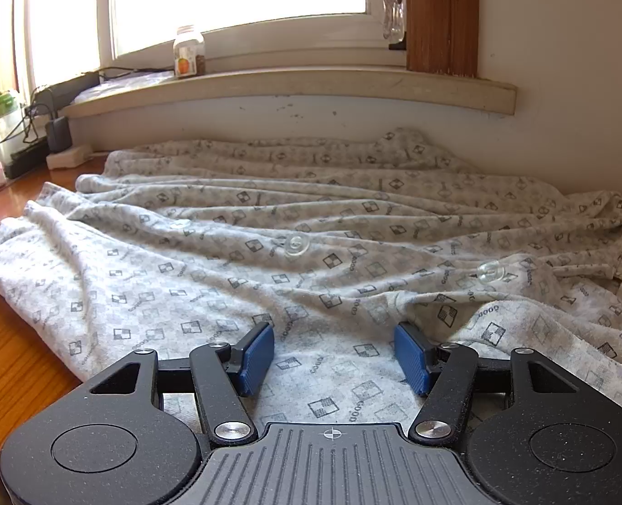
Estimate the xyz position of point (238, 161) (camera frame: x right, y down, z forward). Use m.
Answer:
(-0.082, -0.101, 0.369)

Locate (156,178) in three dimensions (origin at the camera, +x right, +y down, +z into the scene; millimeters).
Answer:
(-176, -83, 353)

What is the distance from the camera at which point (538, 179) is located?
0.909 ft

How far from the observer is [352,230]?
23.3cm

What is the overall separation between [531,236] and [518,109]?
0.440 ft

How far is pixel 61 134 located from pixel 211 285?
62.1 centimetres

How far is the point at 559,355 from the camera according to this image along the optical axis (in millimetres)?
94

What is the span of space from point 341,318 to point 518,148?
0.259m

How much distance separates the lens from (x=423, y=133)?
0.312 meters

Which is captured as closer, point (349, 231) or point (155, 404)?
point (155, 404)

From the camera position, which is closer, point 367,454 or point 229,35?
point 367,454

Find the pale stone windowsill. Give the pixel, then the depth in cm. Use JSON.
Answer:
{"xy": [281, 87], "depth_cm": 33.5}

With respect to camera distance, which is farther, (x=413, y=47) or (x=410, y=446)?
(x=413, y=47)

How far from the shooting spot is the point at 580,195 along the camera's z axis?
25.1cm

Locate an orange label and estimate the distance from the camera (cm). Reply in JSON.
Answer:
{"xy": [189, 53], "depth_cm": 41.7}

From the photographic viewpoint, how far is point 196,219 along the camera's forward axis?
0.844 ft

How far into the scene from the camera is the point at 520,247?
0.208m

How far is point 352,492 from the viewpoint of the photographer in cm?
4.0

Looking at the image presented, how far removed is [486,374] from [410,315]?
57mm
